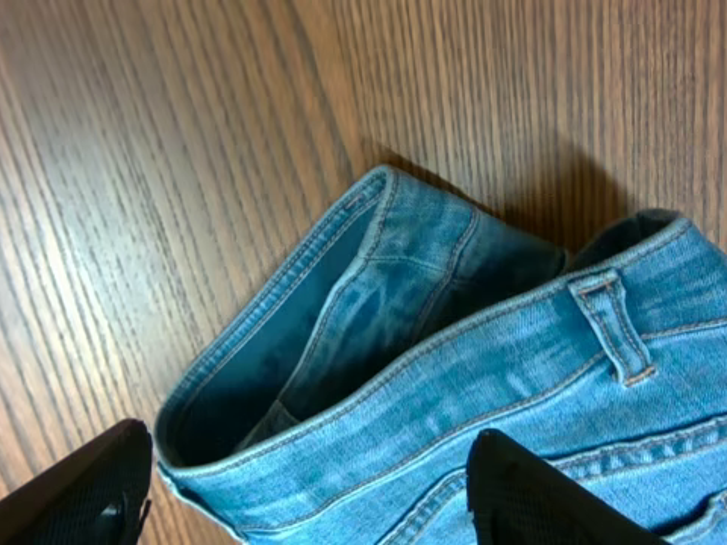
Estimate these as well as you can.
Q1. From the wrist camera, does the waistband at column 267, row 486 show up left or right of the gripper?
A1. Left

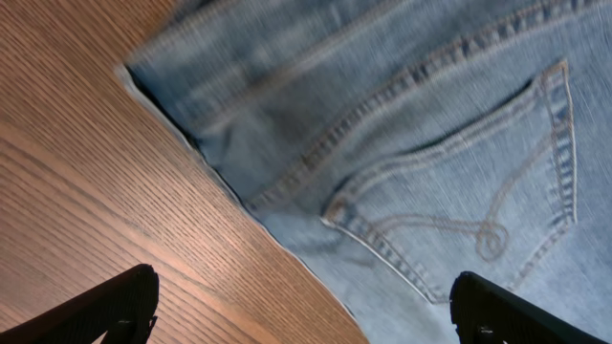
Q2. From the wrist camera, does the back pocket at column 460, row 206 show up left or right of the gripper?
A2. Right

